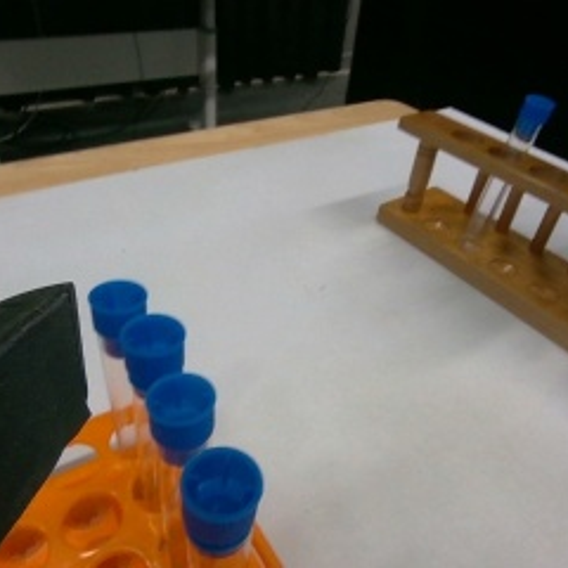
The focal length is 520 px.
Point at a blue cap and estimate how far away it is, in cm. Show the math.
Location: (152, 337)
Edge pixels: (127, 359), (184, 345)
Apparent span = √((184 - 127)² + (359 - 345)²) = 59 px
Real span ≈ 1.4 cm
Depth = focal length · real span / apparent span = 520 · 1.4 / 59 = 12.3 cm
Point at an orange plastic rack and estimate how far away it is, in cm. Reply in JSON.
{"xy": [86, 526], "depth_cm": 16.2}
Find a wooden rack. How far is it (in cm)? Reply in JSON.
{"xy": [545, 287], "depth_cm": 33.5}
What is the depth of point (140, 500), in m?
0.167
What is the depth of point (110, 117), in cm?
202.8
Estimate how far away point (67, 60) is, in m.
1.561
